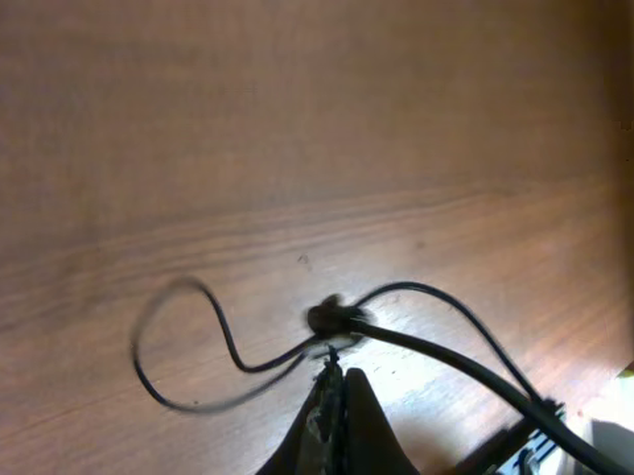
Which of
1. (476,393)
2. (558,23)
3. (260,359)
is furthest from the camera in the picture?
(558,23)

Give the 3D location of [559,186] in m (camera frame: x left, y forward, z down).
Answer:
(-0.352, 0.595, -0.074)

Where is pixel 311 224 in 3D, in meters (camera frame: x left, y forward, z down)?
(0.004, 0.373, -0.011)

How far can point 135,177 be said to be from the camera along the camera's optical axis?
0.977 feet

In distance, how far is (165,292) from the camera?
1.022ft

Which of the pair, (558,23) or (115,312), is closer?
(115,312)

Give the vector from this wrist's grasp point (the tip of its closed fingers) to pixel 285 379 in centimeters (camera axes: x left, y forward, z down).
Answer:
(3.2, 27.2, 8.7)

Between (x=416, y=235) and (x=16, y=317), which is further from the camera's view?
(x=416, y=235)

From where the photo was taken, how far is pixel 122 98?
291mm

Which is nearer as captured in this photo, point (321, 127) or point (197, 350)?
point (197, 350)

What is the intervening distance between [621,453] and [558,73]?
2.764 m

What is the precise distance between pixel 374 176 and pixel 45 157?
0.849ft

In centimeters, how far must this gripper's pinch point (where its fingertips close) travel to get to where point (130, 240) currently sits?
24.4

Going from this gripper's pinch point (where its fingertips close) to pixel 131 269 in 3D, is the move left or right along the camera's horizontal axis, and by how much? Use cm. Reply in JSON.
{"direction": "left", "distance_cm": 13.1}

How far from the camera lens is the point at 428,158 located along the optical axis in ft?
1.465

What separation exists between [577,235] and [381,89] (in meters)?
0.431

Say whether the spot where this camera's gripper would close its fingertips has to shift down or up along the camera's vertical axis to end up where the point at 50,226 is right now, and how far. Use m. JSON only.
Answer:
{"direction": "up", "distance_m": 0.041}

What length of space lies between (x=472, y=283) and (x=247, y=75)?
1.108ft

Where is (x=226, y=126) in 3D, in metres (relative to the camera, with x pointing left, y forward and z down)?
(0.067, 0.329, -0.084)

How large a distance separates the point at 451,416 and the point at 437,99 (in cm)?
35.9

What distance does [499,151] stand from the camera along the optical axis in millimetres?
514

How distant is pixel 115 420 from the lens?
0.298 metres

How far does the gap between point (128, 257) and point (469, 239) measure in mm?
360

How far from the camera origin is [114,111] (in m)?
0.289

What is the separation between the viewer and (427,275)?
0.453 m

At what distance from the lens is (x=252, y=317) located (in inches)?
13.69

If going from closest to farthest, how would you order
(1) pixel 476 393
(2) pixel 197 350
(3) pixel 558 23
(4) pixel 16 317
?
(4) pixel 16 317 < (2) pixel 197 350 < (1) pixel 476 393 < (3) pixel 558 23
